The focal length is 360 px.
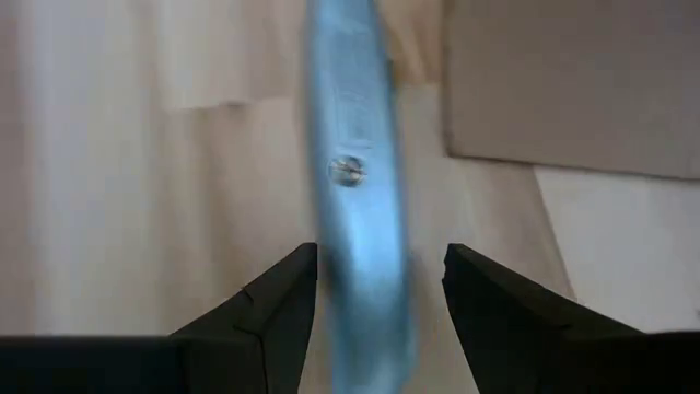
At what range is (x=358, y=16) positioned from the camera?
0.12 m

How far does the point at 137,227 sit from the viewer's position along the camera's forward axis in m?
0.12

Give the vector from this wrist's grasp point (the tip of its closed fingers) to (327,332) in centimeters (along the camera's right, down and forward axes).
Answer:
(-1.7, 2.6, 0.8)

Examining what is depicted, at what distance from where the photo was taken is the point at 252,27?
13.7cm

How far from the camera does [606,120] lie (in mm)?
146

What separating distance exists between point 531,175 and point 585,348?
100 mm

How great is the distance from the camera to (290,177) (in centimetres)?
12.8

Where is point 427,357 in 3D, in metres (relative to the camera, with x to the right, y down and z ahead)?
(0.027, 0.055, 0.121)

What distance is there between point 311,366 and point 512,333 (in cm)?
7.0

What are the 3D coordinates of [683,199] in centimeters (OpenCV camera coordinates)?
(13.7, 0.1, 14.3)

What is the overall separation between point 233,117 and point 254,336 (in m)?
0.09

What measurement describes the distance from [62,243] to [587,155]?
0.640 ft

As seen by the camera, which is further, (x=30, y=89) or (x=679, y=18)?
(x=679, y=18)

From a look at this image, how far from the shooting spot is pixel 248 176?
4.97 inches

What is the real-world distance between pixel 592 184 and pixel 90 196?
7.32 inches

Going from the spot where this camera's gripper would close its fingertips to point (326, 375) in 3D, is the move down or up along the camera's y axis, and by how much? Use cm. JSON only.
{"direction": "down", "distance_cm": 4.0}

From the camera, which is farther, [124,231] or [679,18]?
[679,18]

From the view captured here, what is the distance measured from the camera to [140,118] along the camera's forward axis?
0.414 ft

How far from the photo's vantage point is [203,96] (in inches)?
5.12

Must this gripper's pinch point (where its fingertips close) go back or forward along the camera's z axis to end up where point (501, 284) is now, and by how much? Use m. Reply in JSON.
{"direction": "back", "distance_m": 0.034}

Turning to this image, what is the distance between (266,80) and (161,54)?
0.04m

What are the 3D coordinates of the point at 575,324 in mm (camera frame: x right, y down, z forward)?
(39, 22, 60)

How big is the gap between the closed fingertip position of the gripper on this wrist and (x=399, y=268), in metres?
0.008

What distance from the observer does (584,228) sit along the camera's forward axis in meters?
0.14
